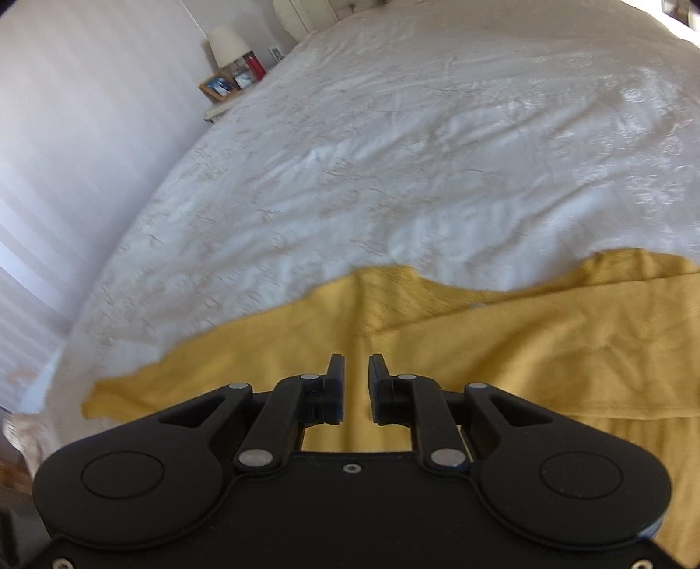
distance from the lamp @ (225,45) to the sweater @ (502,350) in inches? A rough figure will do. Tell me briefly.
Straight line: 69 inches.
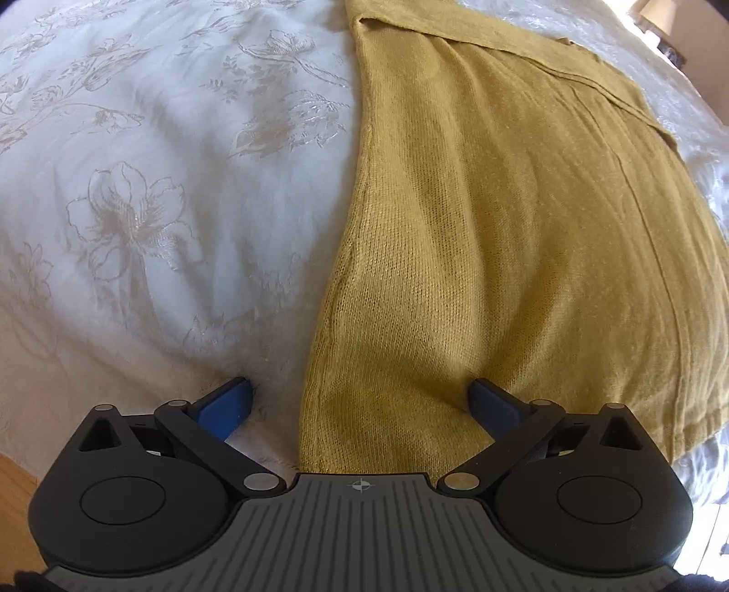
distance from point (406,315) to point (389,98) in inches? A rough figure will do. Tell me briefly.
Straight line: 4 inches.
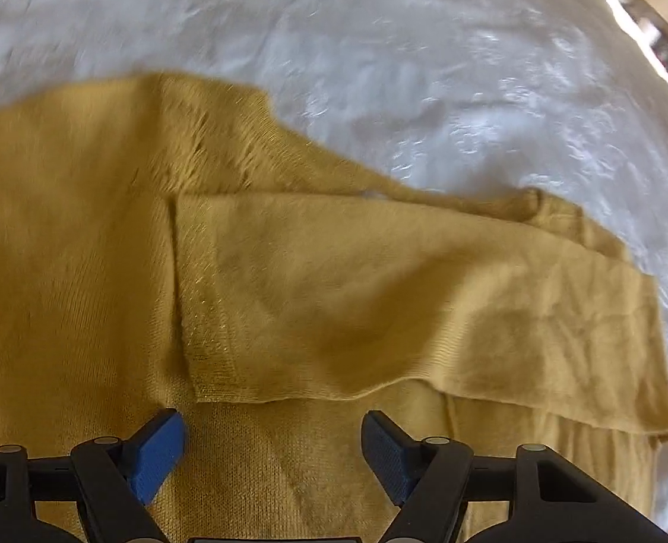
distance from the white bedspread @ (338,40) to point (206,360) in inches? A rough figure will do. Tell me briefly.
Straight line: 8 inches.
